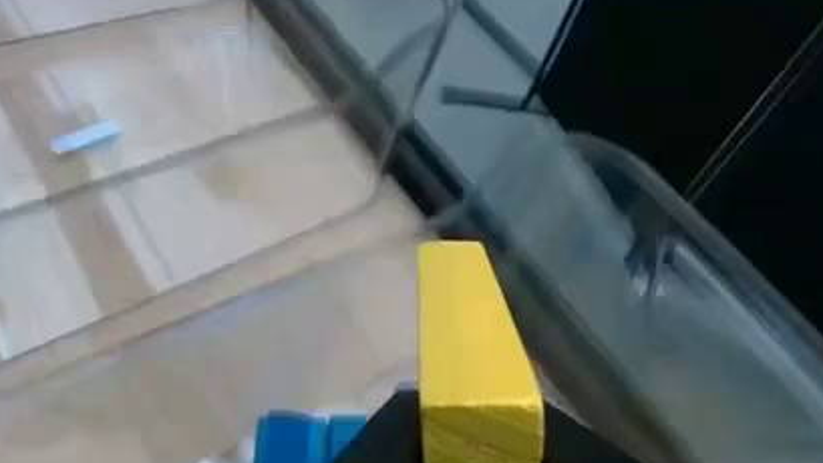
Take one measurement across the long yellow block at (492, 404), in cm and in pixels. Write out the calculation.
Physical span ≈ 1.5 cm
Edge pixels: (419, 404), (544, 404)
Apparent span = 544 - 419 = 125 px
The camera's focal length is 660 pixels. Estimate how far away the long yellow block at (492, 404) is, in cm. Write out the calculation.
Distance = focal length × physical span / apparent span = 660 × 1.5 / 125 = 7.9 cm
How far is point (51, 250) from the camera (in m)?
0.27
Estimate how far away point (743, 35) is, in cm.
108.2
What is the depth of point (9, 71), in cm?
32.0
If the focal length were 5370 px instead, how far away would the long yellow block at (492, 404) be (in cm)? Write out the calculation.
Distance = focal length × physical span / apparent span = 5370 × 1.5 / 125 = 64.4 cm
